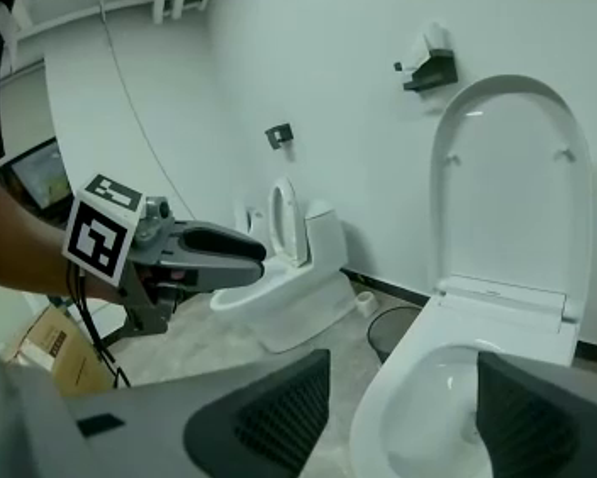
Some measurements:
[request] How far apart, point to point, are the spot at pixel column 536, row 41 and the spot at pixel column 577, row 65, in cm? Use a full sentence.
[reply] The spot at pixel column 536, row 41 and the spot at pixel column 577, row 65 sit about 12.4 cm from each other.
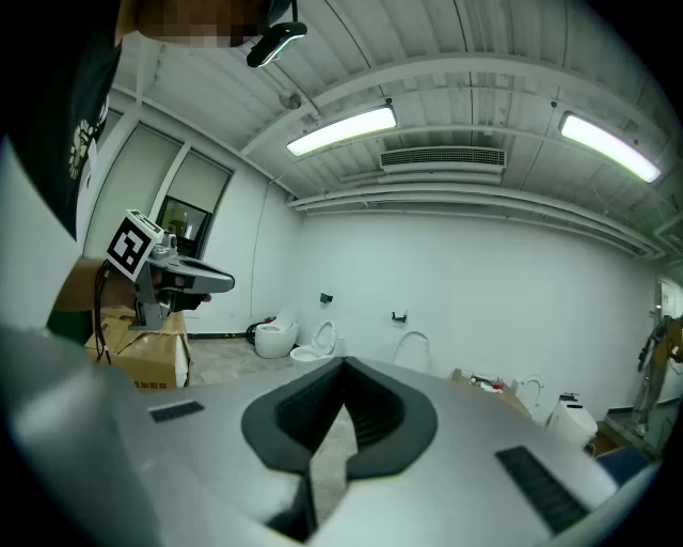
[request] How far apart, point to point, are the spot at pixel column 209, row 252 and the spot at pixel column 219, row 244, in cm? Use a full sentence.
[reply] The spot at pixel column 209, row 252 and the spot at pixel column 219, row 244 sit about 18.9 cm from each other.
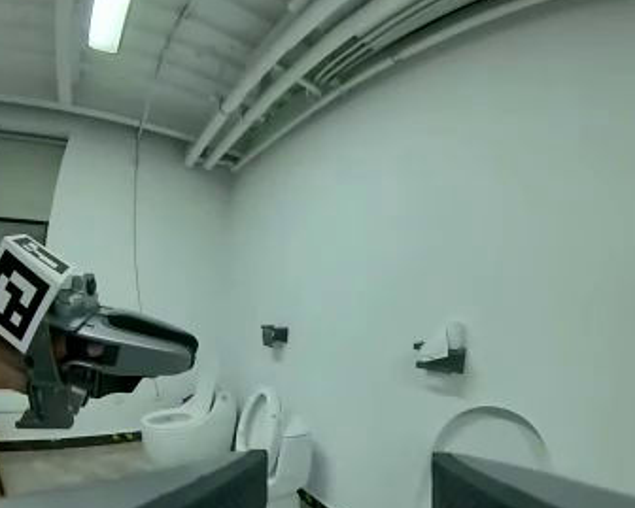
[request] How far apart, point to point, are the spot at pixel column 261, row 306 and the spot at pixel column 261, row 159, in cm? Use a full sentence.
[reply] The spot at pixel column 261, row 306 and the spot at pixel column 261, row 159 sit about 127.5 cm from each other.
